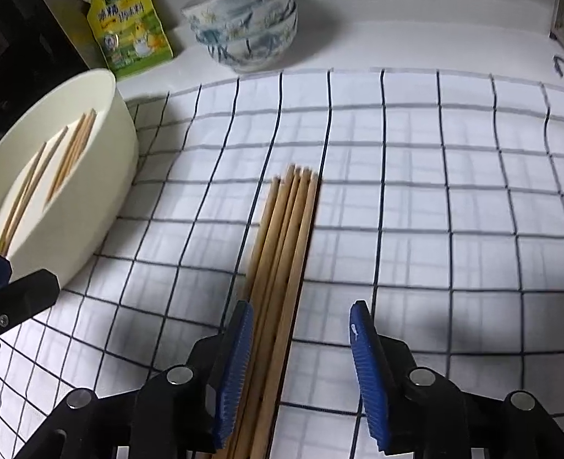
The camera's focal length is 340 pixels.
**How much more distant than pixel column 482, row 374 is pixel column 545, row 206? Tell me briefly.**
34mm behind.

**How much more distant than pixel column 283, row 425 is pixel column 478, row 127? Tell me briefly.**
62mm behind.

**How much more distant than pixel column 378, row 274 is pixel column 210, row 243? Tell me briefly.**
46mm behind.

